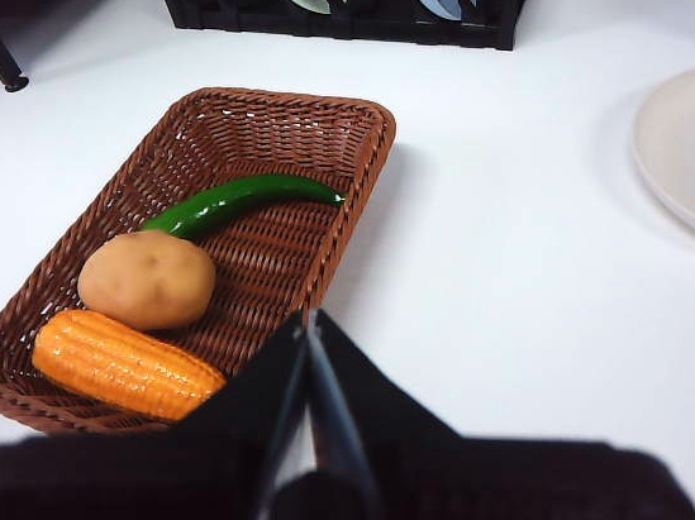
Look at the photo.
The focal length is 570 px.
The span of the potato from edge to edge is 8.1 cm.
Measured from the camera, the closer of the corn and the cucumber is the corn.
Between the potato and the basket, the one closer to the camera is the potato.
